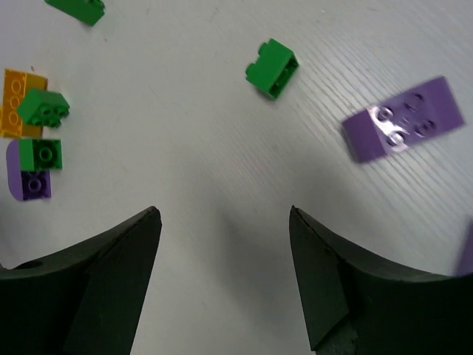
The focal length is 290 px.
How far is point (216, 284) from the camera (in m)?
0.259
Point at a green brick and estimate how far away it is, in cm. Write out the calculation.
Pixel: (272, 68)
Edges: (257, 88), (286, 46)
Size in pixels = √((286 - 257)² + (88 - 46)²) = 51 px
True size ≈ 3.2 cm
Distance = focal length · true size / size in pixels = 290 · 3.2 / 51 = 18.2 cm
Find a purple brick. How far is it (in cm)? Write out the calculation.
Pixel: (404, 127)
Edges: (390, 97), (411, 145)
Size in pixels = √((411 - 390)² + (145 - 97)²) = 52 px
True size ≈ 3.0 cm
Distance = focal length · true size / size in pixels = 290 · 3.0 / 52 = 16.7 cm
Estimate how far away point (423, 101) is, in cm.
16.0
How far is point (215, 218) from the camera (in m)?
0.252
